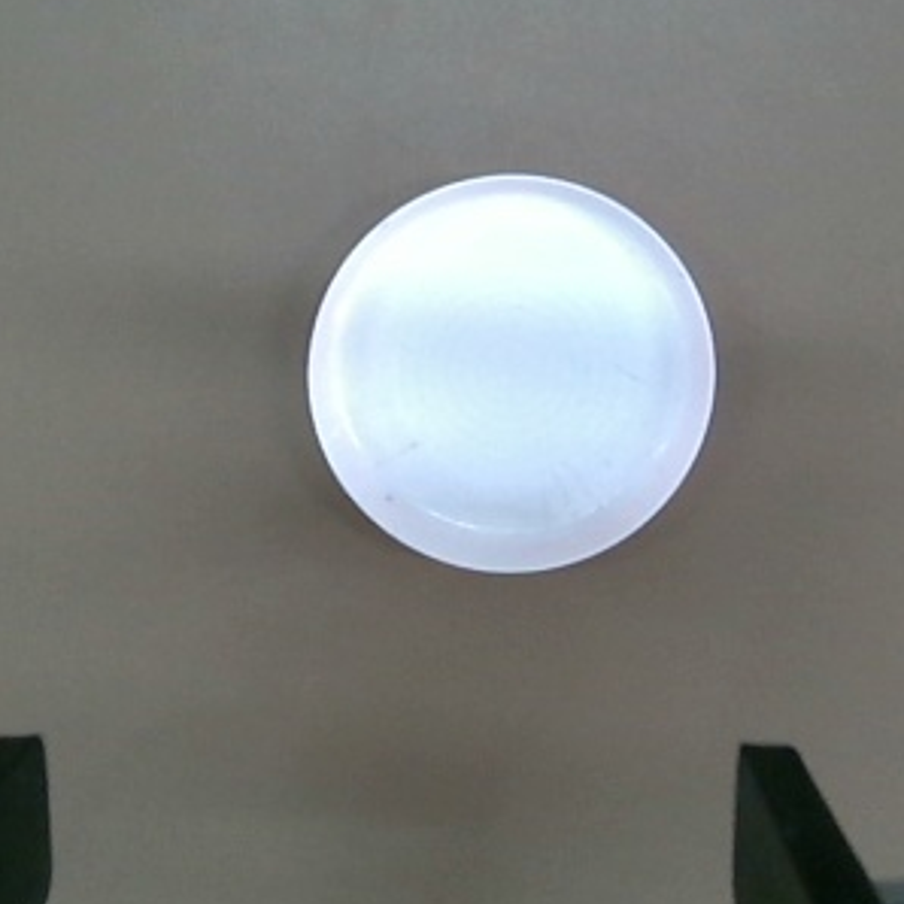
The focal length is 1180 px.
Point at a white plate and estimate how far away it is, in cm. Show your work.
Location: (511, 371)
Edge pixels: (310, 374), (714, 374)
Span in pixels = 714 - 310 = 404 px
Real span ~ 18.4 cm
Distance from the camera = focal length * real span / span in pixels = 1180 * 18.4 / 404 = 53.7 cm
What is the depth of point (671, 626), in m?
0.577
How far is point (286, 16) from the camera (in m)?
0.520
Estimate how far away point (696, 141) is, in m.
0.533
